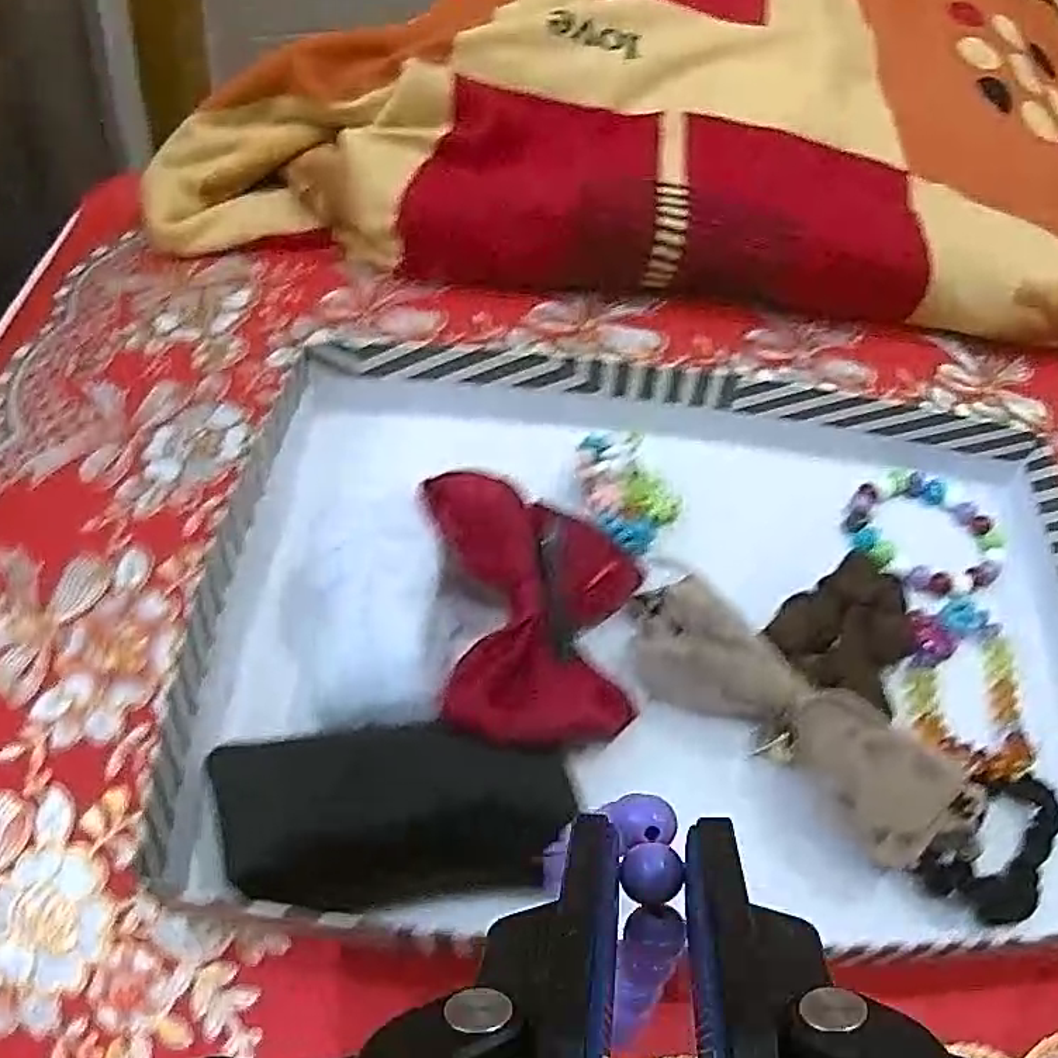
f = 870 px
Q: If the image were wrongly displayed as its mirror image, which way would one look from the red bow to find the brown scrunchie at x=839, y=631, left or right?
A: Left.
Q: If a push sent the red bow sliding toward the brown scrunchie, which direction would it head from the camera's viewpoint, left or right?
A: Right.
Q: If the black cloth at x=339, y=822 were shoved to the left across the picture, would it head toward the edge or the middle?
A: The edge.
